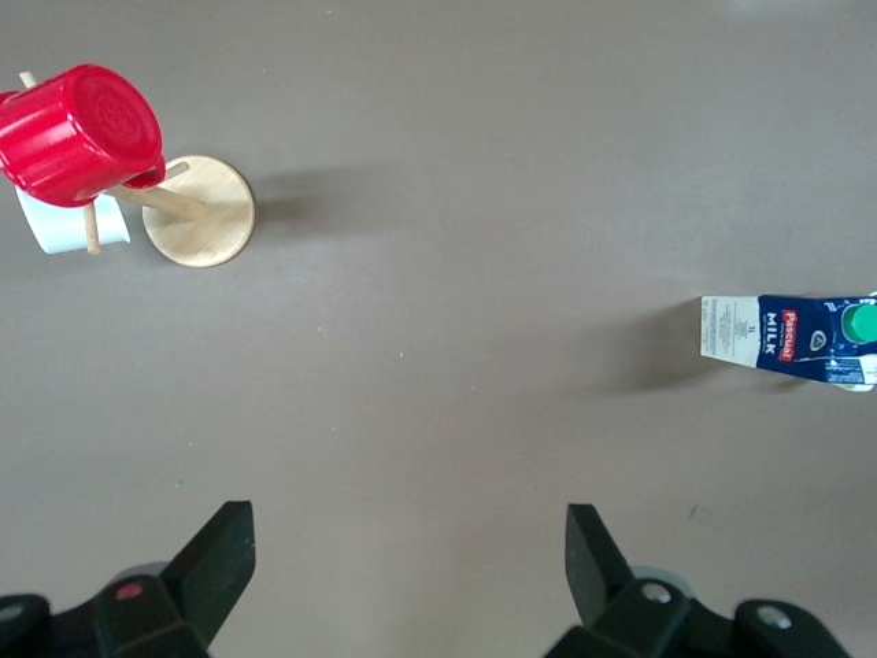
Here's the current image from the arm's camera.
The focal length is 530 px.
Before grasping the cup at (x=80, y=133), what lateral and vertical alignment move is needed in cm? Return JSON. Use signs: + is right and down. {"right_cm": -20.1, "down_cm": -16.6}
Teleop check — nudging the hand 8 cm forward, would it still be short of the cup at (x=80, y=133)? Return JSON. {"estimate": true}
